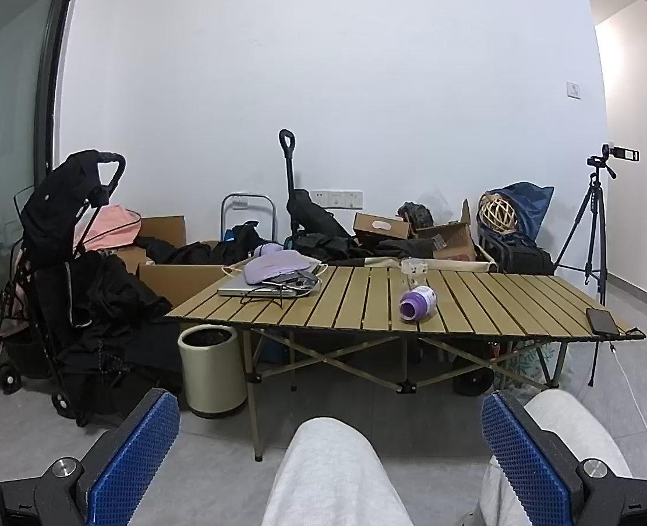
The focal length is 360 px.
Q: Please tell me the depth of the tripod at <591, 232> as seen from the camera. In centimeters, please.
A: 136.3 centimeters
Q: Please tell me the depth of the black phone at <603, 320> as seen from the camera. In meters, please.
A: 0.671 meters
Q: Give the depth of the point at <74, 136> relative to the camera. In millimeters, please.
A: 1571 millimeters
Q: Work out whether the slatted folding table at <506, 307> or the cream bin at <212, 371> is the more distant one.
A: the cream bin
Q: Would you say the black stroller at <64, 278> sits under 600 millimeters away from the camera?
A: no
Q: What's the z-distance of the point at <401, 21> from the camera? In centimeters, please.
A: 150.5 centimeters
